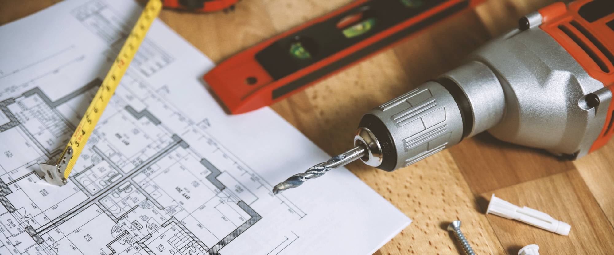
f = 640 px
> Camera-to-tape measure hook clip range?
Along the camera's viewing axis, the tape measure hook clip is 38.9 cm out.
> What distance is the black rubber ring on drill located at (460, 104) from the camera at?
The black rubber ring on drill located at (460, 104) has a depth from the camera of 39.1 cm.
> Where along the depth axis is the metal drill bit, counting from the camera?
In this image, the depth of the metal drill bit is roughly 38.3 cm.
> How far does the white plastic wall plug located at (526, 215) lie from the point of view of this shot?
From the viewpoint of this photo, the white plastic wall plug located at (526, 215) is 40.1 cm away.
